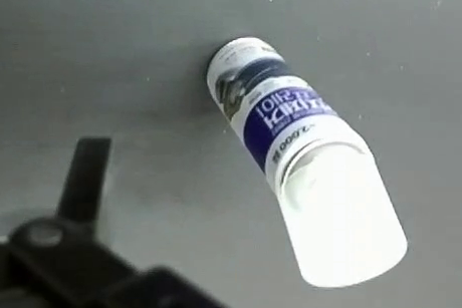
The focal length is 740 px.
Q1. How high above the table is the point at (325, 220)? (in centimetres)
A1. 19.7 cm

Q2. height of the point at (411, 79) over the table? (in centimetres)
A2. 0.0 cm

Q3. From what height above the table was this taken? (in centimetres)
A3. 51.2 cm

